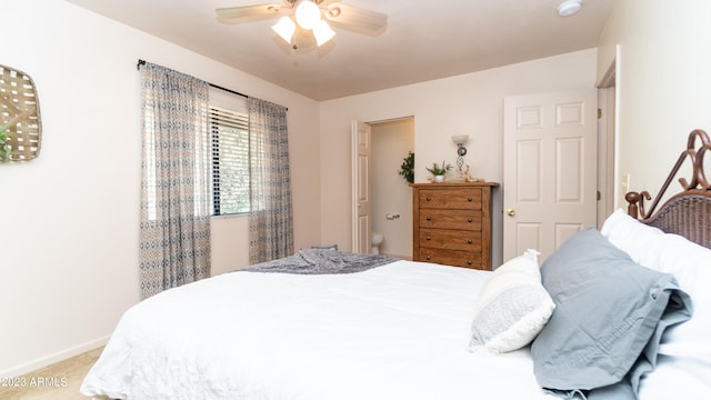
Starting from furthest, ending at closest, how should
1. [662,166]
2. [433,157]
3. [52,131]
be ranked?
[433,157] > [52,131] > [662,166]

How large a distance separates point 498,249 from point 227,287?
9.80 feet

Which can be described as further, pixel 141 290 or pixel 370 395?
pixel 141 290

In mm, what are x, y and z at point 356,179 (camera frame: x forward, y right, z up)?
(4227, 7, 267)

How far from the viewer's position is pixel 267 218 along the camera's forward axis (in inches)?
149

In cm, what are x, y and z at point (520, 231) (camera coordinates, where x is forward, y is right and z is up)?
(325, 165, -32)

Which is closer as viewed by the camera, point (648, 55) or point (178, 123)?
point (648, 55)

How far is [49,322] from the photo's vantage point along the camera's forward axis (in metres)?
2.22

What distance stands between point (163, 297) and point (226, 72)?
269cm

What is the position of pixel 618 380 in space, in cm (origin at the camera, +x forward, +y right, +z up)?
(75, 60, -41)

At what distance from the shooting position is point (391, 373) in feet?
2.89

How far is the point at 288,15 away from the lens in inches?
83.1

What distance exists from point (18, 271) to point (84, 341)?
0.68m

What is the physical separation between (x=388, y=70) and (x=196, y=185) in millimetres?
2344

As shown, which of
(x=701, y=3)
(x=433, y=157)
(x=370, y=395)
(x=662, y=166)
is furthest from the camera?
(x=433, y=157)

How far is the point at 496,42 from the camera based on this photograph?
299 centimetres

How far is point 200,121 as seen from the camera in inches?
121

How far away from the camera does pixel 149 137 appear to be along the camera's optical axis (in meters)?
2.73

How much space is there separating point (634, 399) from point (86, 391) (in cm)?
190

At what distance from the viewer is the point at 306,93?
14.7ft

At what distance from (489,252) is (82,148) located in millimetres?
3522

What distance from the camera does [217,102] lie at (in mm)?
3344

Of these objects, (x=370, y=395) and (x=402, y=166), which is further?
(x=402, y=166)
